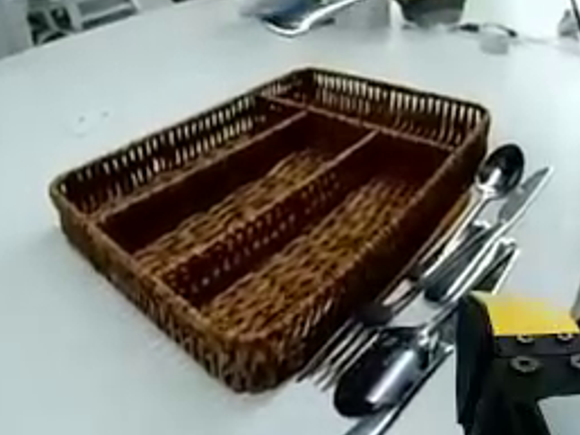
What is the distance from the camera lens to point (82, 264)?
1.153 feet

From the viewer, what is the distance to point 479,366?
94 millimetres

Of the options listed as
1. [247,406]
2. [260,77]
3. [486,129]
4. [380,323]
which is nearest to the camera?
[247,406]

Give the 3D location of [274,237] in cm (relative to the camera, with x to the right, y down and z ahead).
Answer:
(-1.1, 1.5, 35.7)

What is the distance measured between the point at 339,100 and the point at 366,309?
31.1cm

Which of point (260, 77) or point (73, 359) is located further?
point (260, 77)

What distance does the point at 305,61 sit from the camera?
715 mm

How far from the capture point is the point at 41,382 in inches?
10.12

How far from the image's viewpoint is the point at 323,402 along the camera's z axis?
10.39 inches

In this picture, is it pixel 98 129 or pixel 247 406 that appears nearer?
pixel 247 406

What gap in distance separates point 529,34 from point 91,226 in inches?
32.71

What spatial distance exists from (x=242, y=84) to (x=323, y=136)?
0.767ft

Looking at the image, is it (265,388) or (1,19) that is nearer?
(265,388)

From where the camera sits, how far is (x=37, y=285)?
0.32 metres

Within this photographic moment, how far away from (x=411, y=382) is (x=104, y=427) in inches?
6.89

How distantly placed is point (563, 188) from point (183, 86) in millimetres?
512

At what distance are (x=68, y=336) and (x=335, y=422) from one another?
17.7 cm

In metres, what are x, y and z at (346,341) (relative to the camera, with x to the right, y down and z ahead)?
(0.038, 0.078, 0.294)

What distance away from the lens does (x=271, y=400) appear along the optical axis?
0.27 metres

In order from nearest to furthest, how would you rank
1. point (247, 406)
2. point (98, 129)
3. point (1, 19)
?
point (247, 406)
point (98, 129)
point (1, 19)

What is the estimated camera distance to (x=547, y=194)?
1.332 ft

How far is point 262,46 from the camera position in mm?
799

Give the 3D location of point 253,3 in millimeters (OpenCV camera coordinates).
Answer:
(-77, -527, 1099)
